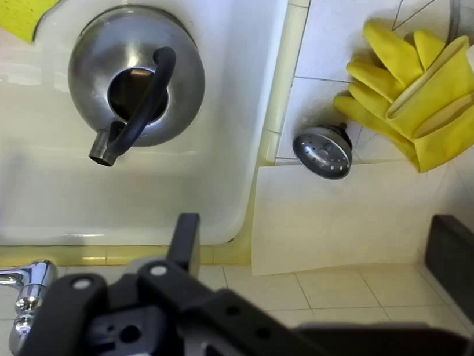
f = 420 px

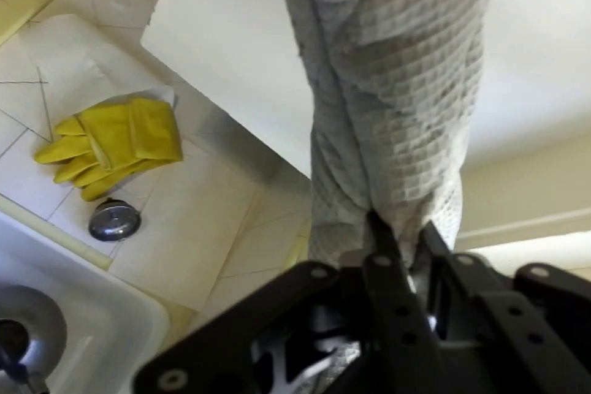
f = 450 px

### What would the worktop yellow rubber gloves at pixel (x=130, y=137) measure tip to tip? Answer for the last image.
I'd say 21.8 cm.

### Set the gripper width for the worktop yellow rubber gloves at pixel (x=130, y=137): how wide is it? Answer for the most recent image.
12.8 cm

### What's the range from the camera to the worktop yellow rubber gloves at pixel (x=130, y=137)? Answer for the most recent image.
Around 77.4 cm.

